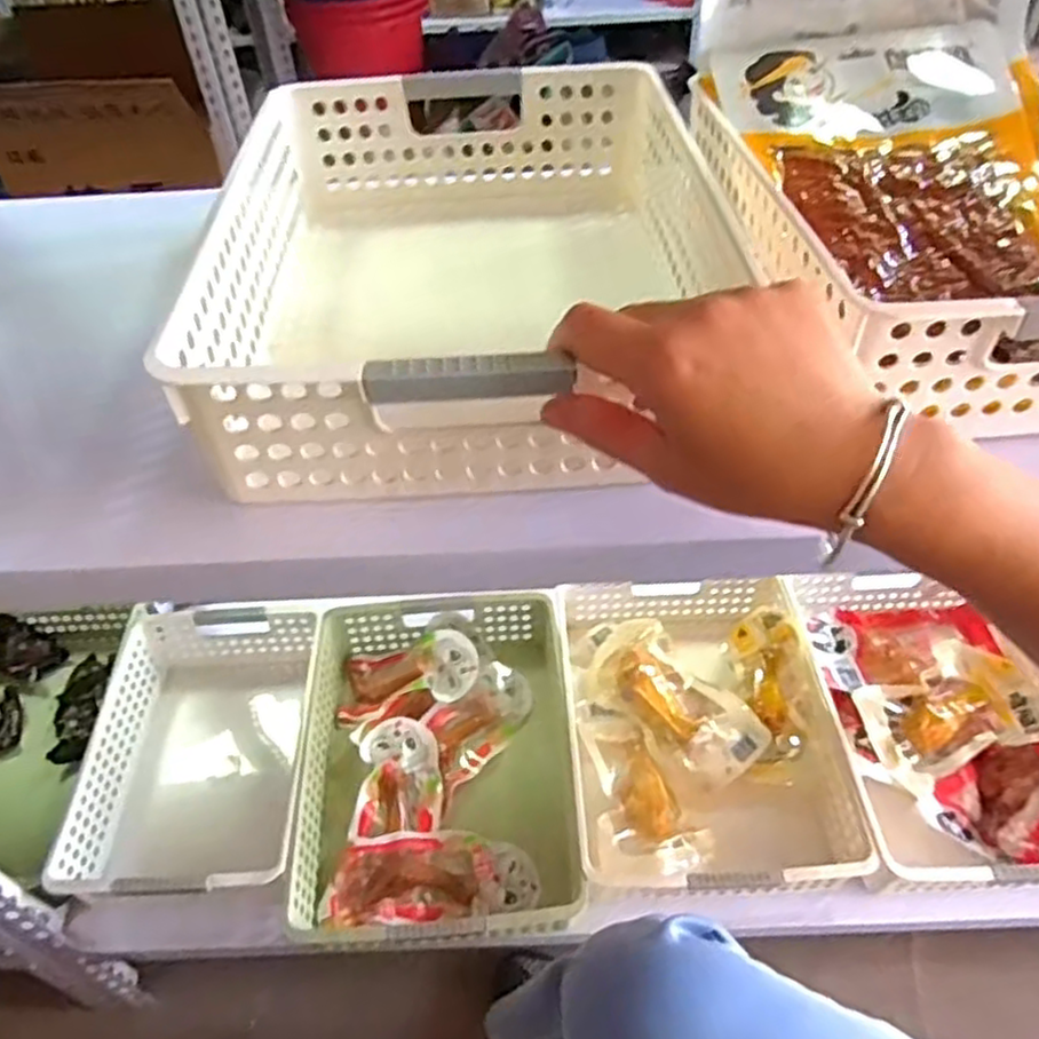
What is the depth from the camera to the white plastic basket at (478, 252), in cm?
45.6
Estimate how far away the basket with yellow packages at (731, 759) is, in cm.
83.1
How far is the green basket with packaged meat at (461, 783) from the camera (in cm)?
82.4
